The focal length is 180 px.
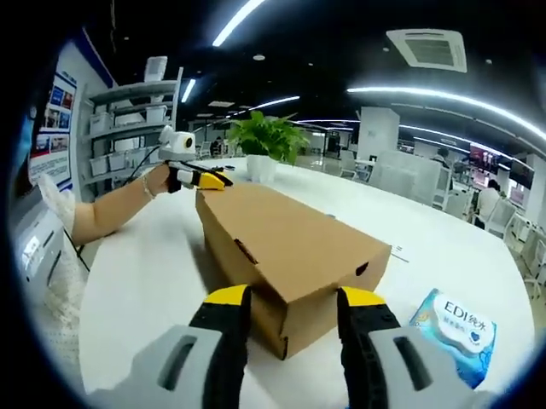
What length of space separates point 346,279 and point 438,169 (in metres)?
1.08

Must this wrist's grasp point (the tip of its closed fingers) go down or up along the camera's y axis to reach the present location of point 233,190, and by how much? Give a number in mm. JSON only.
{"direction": "up", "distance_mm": 87}

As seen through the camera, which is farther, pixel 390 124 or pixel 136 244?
pixel 390 124

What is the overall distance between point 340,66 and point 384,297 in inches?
140.60

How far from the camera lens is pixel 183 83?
306.1 cm

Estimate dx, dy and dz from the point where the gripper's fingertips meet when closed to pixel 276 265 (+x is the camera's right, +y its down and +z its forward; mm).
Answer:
(-20, -11, 3)

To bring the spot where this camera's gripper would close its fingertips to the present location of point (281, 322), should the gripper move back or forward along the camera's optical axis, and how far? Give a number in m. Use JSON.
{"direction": "back", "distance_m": 0.027}

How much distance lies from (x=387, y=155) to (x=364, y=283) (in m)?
1.12

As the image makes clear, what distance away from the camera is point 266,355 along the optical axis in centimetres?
13.6

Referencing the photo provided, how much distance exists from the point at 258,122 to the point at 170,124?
185.7 centimetres

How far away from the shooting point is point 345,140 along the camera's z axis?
16.381 feet

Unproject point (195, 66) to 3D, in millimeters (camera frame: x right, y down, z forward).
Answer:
(-1922, -2930, 2468)

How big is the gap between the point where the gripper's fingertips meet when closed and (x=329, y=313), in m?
0.04

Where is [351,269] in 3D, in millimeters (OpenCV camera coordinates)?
(49, 49, 129)

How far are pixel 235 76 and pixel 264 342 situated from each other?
4570mm

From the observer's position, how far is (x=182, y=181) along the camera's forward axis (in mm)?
301

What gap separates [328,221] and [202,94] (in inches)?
224.89

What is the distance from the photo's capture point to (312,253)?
0.491ft

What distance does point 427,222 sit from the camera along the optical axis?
1.648 ft

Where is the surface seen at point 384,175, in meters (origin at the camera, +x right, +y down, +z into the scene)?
(0.613, -0.202, 1.015)

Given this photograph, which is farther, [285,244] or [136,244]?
[136,244]

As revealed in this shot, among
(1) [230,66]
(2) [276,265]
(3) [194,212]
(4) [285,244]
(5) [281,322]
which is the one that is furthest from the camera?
(1) [230,66]

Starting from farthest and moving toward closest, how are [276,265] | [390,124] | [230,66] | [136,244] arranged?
[390,124], [230,66], [136,244], [276,265]

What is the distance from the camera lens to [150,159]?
179.5 cm

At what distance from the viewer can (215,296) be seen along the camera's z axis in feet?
0.29

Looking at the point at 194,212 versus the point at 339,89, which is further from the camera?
the point at 339,89

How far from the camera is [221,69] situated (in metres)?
2.77
